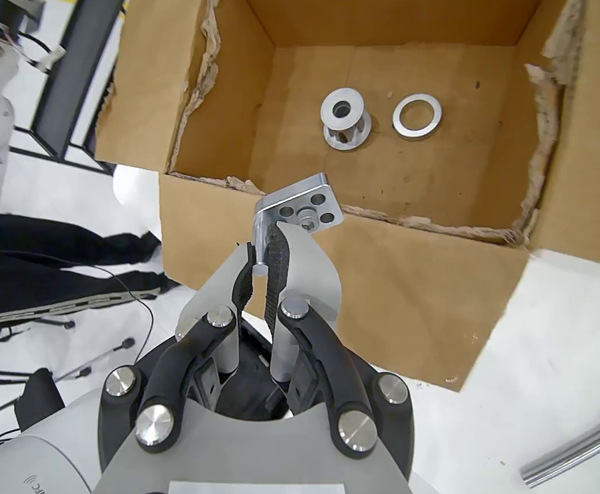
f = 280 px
the spot at (91, 51) depth from viewpoint (millimetres): 956
more distant of the spot at (240, 113) / the spot at (150, 109): spot at (240, 113)
camera depth of the spot at (153, 119) (millimetres): 285
farthest of the spot at (459, 163) and the spot at (297, 168): spot at (297, 168)
the spot at (242, 43) camera depth (millimetres): 328
